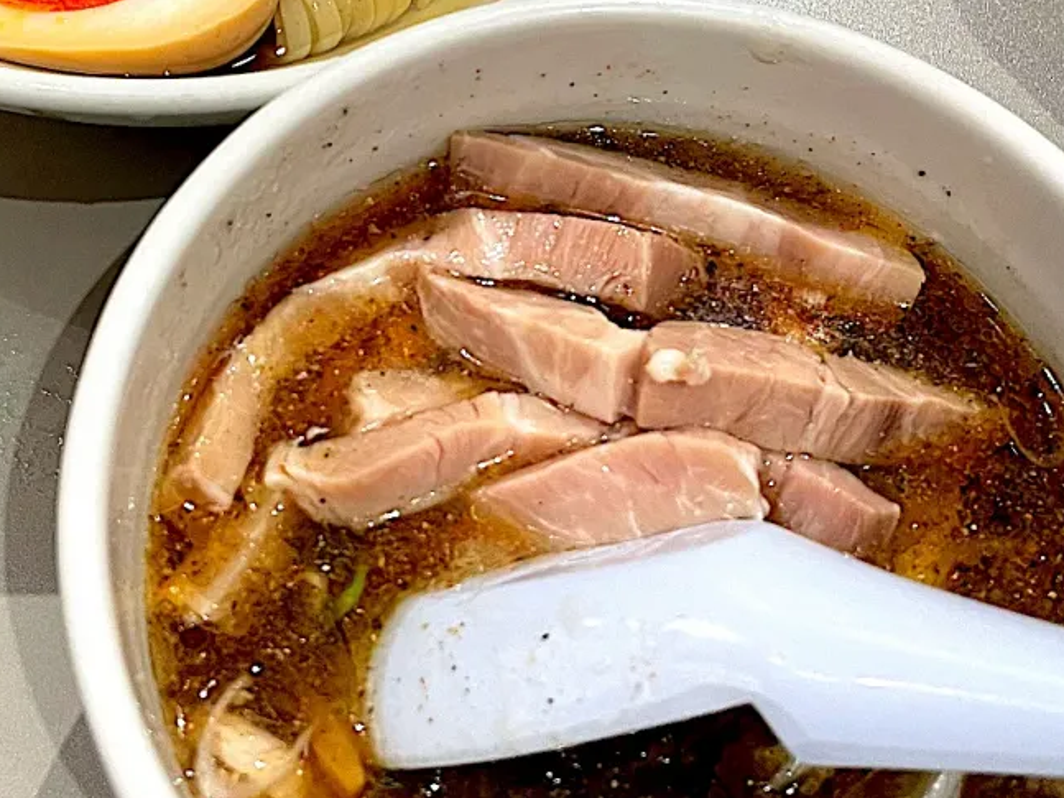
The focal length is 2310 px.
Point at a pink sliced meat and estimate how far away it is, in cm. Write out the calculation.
Location: (684, 211)
Edges: (453, 143), (920, 278)
Size in pixels = √((920 - 453)² + (278 - 143)²) = 486 px
Actual size ≈ 6.5 cm
Distance from the camera = focal length · actual size / size in pixels = 2310 · 6.5 / 486 = 30.9 cm
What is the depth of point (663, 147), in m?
0.313
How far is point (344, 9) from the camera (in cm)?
37.3
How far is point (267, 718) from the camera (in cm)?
27.5
